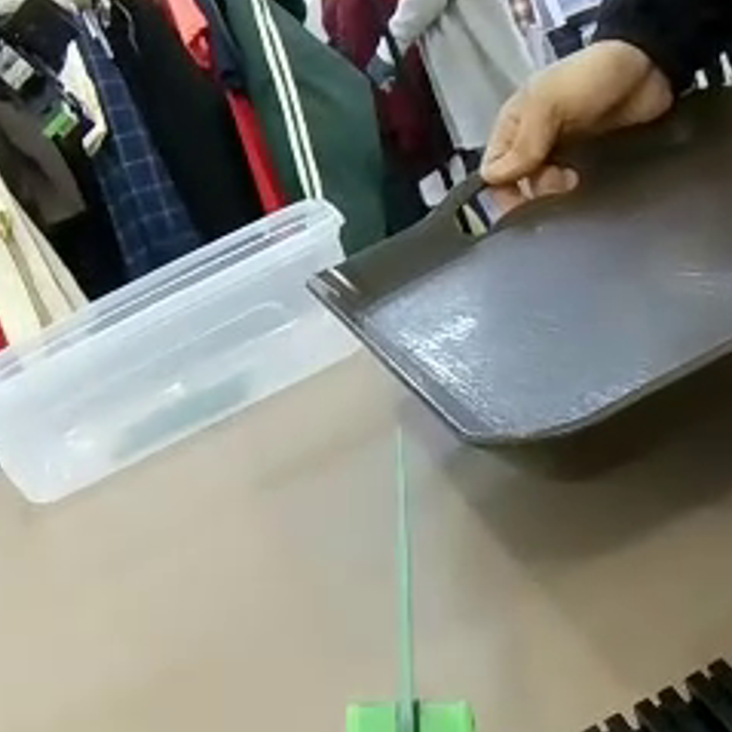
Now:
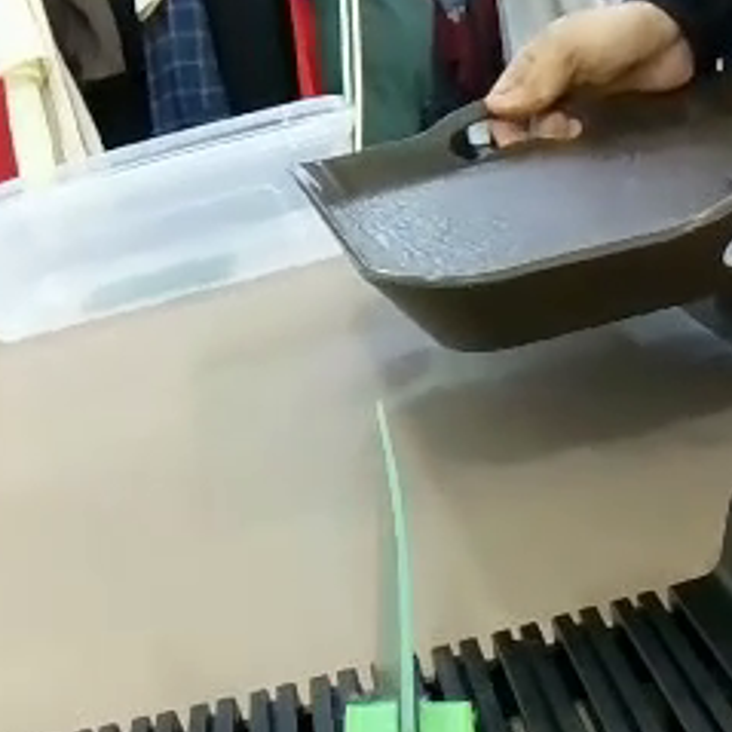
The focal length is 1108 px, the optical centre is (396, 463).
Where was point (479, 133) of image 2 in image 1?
[478, 206]
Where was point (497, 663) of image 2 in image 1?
[646, 730]
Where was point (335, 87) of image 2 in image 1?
[294, 184]
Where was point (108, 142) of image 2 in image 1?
[83, 279]
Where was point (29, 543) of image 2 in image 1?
[138, 703]
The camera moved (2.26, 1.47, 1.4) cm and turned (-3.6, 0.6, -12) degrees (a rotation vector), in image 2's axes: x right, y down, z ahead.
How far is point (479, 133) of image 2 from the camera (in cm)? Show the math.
Match in image 1: (478, 206)
Lens distortion: too large to triangulate
Estimated depth ~ 62.2 cm
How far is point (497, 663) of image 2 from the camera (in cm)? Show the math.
Match in image 1: (646, 730)
Lens distortion: too large to triangulate
Estimated depth ~ 26.8 cm
